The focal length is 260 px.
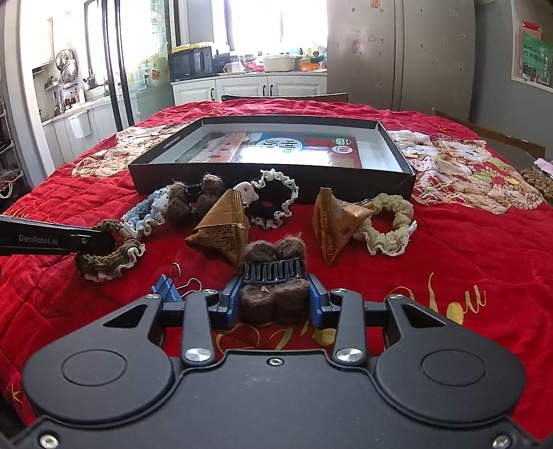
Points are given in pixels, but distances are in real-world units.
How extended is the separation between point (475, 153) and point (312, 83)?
156.6 cm

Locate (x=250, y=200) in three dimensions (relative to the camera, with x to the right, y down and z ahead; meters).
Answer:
(-0.020, -0.014, 0.209)

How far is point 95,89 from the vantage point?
2.584 m

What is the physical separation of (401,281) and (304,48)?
221.1 centimetres

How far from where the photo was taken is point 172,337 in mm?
126

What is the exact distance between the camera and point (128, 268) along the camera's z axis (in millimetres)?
181

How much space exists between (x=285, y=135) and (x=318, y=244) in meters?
0.269

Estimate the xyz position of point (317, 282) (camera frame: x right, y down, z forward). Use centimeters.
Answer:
(2.1, 3.2, 12.3)

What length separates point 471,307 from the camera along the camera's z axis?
5.38 inches

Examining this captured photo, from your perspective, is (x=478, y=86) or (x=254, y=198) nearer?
(x=254, y=198)

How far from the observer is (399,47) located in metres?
1.088

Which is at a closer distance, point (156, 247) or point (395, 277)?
point (395, 277)

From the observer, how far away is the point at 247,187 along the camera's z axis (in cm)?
20.7

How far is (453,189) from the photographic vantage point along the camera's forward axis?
0.895 feet

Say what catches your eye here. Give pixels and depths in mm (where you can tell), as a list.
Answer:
- cream scrunchie (389, 225)
- black scrunchie (273, 200): 224 mm
- shallow black box (334, 179): 236 mm
- blue binder clip (169, 288): 158 mm

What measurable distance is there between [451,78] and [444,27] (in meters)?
0.318

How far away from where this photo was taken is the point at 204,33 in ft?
6.424

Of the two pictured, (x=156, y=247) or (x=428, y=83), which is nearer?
(x=156, y=247)
